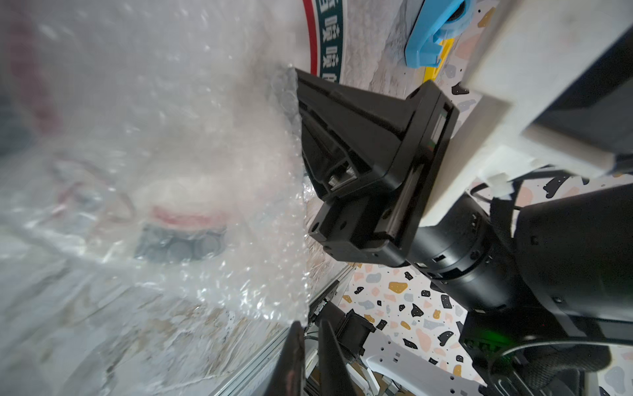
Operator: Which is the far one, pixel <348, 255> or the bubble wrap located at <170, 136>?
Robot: pixel <348, 255>
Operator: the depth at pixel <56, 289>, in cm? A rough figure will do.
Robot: 9
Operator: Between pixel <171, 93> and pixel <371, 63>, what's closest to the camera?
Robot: pixel <171, 93>
